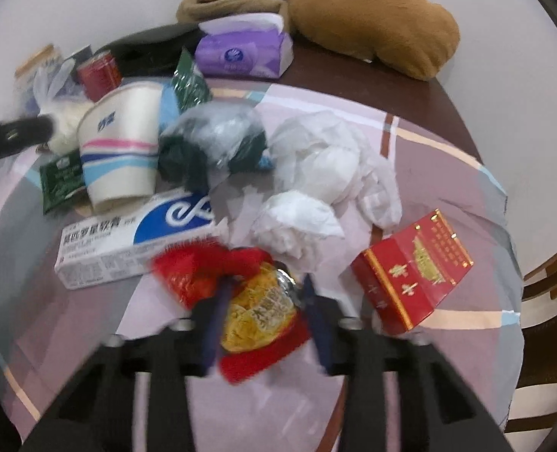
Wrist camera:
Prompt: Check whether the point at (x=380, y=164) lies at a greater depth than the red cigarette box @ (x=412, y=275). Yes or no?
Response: Yes.

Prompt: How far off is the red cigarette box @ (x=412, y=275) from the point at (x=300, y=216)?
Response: 0.078 meters.

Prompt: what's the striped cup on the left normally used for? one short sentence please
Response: it's normally used for holding a drink.

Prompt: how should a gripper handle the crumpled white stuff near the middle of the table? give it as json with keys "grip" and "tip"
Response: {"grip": "gentle pinch", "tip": "grab a bunched-up part and lift slowly so it doesn't tear or drag other things along"}

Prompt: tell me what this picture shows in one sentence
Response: a cluttered tabletop with small boxes, crumpled wrappers, a cup and white crumpled plastic or tissue, with dark gripper fingers blurred at the bottom.

